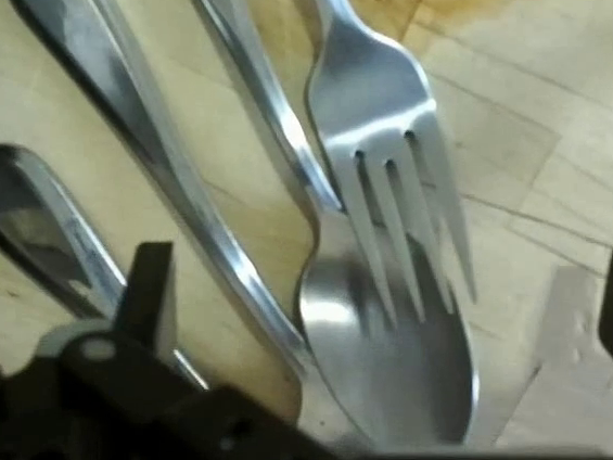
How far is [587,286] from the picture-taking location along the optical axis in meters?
0.182

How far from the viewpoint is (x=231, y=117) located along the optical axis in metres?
0.191

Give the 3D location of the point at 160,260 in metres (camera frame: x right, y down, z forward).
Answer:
(-0.027, 0.006, 0.143)

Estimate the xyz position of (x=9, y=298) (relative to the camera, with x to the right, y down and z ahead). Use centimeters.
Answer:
(-7.9, 1.8, 20.8)

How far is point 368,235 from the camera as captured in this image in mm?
186

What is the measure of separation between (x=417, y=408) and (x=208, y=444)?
103mm

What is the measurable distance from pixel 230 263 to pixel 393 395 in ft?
0.159

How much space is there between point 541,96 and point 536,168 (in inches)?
0.63

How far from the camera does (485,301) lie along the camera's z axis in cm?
18.6

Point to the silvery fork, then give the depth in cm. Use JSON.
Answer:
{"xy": [371, 86], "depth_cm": 18.2}

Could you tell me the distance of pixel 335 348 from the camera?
0.616 feet

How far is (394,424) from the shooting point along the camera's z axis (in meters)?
0.186

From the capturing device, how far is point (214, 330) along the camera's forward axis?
0.648ft

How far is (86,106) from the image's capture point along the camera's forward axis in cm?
19.7

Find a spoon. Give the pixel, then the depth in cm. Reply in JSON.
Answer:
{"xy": [382, 391], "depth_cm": 18.6}

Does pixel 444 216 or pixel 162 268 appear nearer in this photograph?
pixel 162 268

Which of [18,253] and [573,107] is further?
[18,253]

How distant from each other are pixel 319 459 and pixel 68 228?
0.128 meters

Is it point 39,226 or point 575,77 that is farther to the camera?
point 39,226
